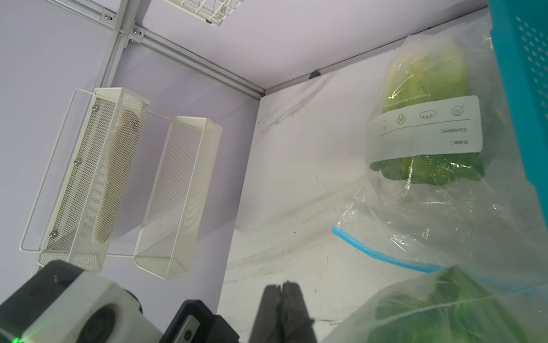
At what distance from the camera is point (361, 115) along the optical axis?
47.8 centimetres

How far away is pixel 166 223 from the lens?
2.164ft

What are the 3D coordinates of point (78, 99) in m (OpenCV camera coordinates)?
(-0.429, -0.149, 0.584)

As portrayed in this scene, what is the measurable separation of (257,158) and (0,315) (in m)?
0.64

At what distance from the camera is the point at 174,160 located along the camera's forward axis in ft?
2.19

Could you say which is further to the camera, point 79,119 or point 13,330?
point 79,119

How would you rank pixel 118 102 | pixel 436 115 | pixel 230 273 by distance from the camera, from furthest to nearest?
pixel 230 273, pixel 118 102, pixel 436 115

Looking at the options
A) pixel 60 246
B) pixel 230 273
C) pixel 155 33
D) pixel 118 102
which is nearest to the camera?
pixel 118 102

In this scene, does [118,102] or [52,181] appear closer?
[118,102]

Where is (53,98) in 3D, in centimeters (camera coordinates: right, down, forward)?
(-46.9, -14.7, 56.5)

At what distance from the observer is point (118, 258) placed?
64.7 centimetres

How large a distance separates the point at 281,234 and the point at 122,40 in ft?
1.84

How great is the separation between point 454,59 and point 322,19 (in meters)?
0.25

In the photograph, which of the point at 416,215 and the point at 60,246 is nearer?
the point at 416,215

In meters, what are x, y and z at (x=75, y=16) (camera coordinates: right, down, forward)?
(-0.443, -0.324, 0.576)

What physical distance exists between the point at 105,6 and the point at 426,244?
752mm

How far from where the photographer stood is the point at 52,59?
1.835 ft

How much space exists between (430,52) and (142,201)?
0.66 m

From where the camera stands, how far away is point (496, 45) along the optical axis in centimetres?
22.9

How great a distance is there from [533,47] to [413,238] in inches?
9.42

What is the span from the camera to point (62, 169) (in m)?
0.58

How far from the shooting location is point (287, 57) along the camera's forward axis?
61.8 cm

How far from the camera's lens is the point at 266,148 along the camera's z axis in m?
0.72
